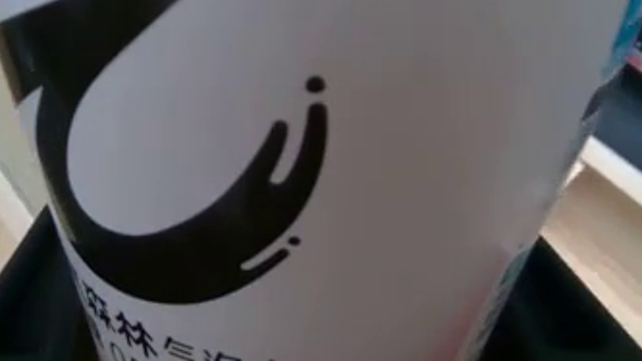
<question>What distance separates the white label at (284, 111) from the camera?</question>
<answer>5.4 centimeters.</answer>
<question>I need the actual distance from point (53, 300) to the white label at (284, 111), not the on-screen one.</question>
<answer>5.1 centimeters.</answer>
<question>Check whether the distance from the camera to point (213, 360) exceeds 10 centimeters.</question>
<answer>No.</answer>
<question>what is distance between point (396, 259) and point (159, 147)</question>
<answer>2.5 centimeters.</answer>
